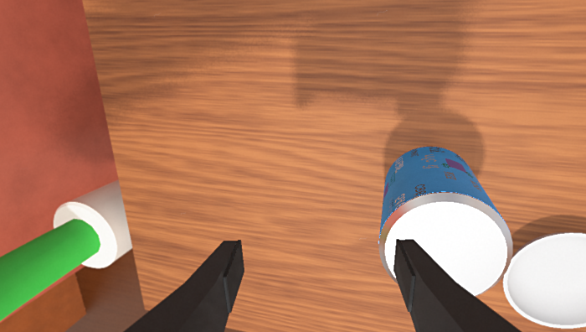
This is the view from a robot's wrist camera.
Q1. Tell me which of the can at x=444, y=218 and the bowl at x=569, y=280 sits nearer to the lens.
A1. That would be the can.

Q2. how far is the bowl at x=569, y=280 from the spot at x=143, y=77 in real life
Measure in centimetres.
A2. 43.5 centimeters

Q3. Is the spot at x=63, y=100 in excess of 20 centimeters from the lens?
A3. Yes

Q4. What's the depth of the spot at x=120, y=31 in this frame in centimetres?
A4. Depth: 32.5 centimeters.

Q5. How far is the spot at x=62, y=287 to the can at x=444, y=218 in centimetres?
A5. They're about 187.6 centimeters apart.

